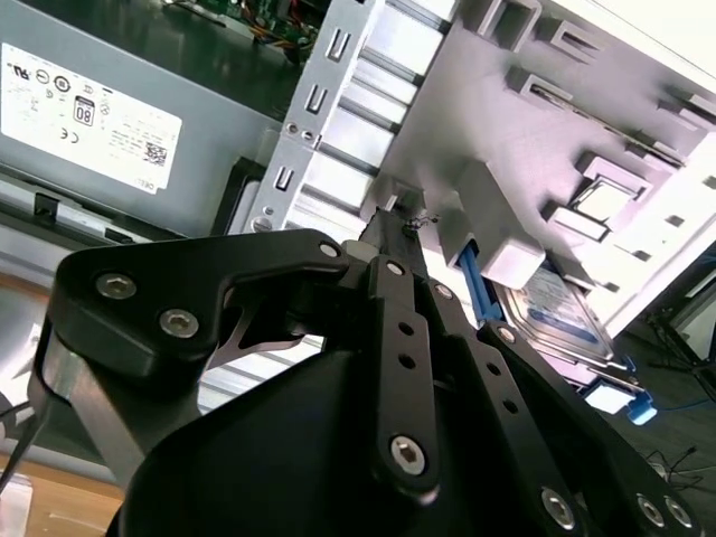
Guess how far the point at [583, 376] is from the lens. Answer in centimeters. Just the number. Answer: 27.6
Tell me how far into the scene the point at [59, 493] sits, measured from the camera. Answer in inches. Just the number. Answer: 33.3
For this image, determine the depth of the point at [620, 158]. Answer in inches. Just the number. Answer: 13.8
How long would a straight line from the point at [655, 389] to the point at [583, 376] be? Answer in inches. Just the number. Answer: 64.5
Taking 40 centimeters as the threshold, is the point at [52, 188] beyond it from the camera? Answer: no
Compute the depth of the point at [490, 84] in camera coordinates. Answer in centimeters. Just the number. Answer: 32.7
